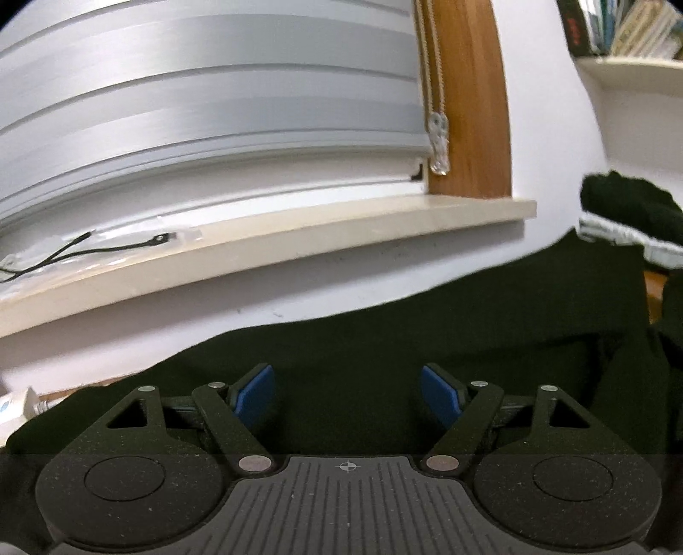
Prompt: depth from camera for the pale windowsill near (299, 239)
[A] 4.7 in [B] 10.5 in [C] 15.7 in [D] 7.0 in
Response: B

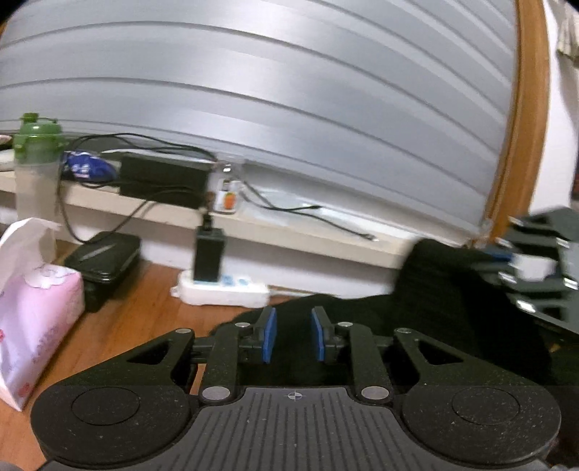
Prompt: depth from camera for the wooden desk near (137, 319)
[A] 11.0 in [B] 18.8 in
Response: A

